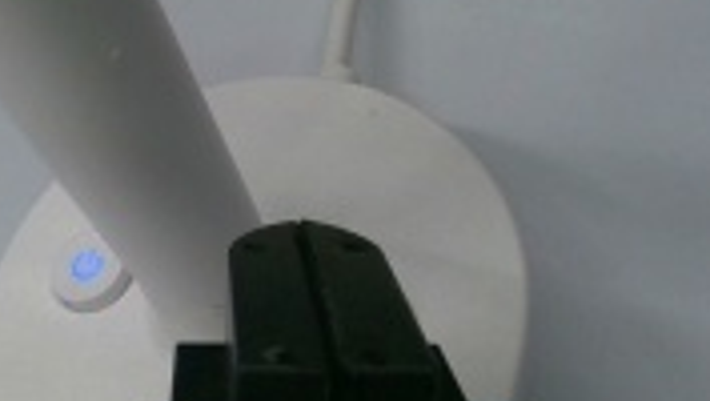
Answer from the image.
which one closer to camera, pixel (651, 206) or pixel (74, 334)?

pixel (74, 334)

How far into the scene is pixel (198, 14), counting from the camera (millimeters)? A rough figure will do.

232 millimetres

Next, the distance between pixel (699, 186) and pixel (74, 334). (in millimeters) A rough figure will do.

122 millimetres

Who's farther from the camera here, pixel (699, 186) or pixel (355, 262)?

pixel (699, 186)

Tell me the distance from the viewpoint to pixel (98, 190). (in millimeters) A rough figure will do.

102 millimetres

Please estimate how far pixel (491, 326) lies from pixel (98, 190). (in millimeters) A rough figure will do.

68 millimetres

